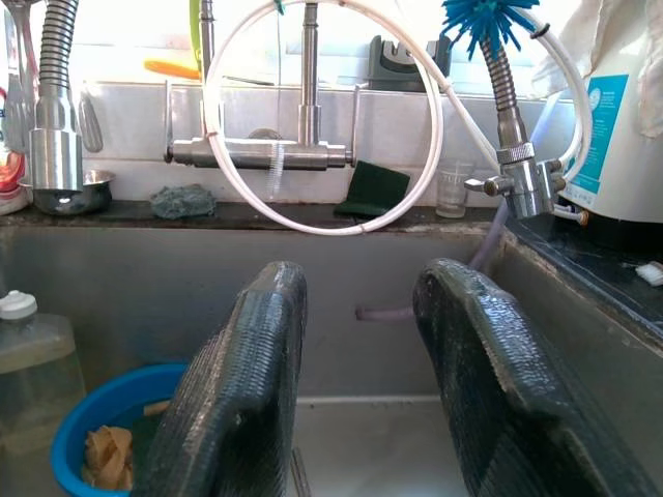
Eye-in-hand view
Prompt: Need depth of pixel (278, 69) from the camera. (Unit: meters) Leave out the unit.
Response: 0.433

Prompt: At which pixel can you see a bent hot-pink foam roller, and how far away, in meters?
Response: Not found.

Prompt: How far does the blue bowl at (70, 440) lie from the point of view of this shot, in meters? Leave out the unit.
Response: 0.381

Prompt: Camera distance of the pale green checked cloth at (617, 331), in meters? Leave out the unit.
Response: Pale green checked cloth not visible.

